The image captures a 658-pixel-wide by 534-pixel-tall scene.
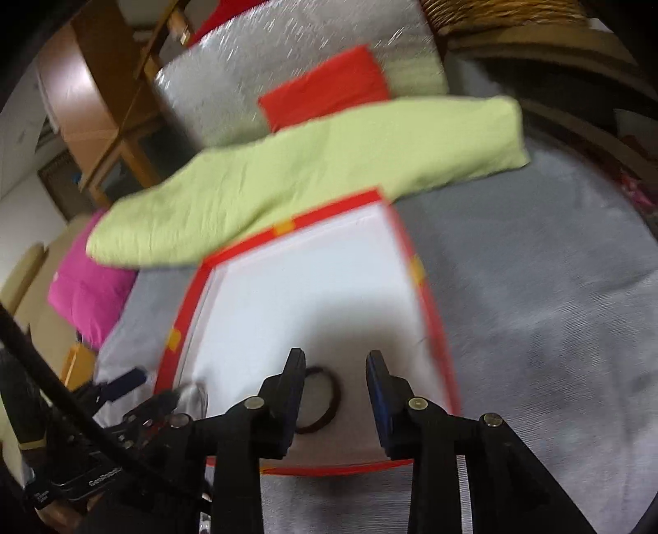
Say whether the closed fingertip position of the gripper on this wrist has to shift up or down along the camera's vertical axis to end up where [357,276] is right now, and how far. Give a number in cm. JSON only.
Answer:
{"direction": "up", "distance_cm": 4.8}

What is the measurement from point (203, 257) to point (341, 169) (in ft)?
0.86

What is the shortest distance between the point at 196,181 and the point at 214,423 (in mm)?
536

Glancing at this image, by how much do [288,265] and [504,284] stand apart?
0.22 m

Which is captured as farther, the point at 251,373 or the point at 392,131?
the point at 392,131

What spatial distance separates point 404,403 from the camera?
0.266ft

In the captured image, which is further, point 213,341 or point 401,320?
point 213,341

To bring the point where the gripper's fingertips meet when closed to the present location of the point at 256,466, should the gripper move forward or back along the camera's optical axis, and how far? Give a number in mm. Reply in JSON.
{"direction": "back", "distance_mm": 75}

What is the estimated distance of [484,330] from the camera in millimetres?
157

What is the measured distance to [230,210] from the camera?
35.3 centimetres

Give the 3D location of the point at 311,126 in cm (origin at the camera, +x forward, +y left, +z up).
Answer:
(36.5, 3.6, 27.7)

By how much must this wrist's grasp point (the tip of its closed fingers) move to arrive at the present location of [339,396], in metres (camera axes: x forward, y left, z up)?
(0.034, -0.003, -0.037)

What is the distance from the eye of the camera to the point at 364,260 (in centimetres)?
24.0

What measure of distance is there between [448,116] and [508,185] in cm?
11.6

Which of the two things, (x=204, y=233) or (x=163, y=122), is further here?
(x=163, y=122)

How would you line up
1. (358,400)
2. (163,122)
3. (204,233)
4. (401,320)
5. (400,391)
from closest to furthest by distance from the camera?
(400,391) < (358,400) < (401,320) < (204,233) < (163,122)

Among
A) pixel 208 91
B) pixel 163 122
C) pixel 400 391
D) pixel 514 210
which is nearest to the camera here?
pixel 400 391

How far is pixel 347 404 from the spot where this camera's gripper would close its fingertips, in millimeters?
50

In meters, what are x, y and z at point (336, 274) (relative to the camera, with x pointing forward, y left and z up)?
(0.241, -0.003, 0.014)

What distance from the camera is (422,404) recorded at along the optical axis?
7.8 centimetres

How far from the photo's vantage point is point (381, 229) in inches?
10.22

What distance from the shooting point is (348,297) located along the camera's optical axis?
0.22 metres

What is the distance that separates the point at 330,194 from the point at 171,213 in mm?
311

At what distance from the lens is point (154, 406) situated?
0.14 metres

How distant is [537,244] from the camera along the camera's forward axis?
0.18 meters

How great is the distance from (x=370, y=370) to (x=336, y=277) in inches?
5.59

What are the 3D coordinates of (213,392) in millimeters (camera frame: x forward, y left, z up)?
(202, 111, -96)
